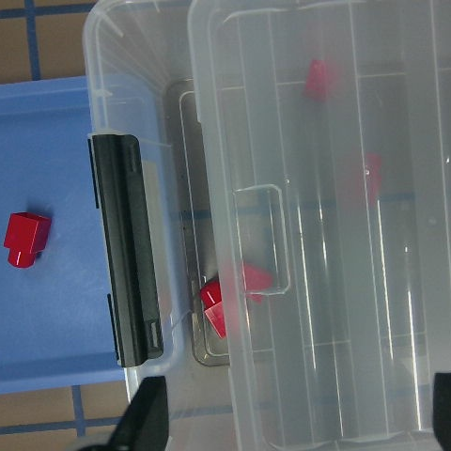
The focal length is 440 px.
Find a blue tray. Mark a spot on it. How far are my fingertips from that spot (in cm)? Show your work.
Where the fingertips would meet: pixel (297, 383), depth ≈ 16.0 cm
Blue tray: pixel (44, 349), depth ≈ 49.6 cm
Ahead = object depth - fingertip depth = 49.6 - 16.0 = 33.6 cm
Right of the fingertips ≈ -26.2 cm
Down from the fingertips ≈ 8.1 cm
Distance = sqrt(ahead^2 + right^2 + down^2) = sqrt(33.6^2 + (-26.2)^2 + 8.1^2) = 43.4 cm
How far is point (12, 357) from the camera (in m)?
0.495
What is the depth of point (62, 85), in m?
0.450
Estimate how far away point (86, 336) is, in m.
0.496
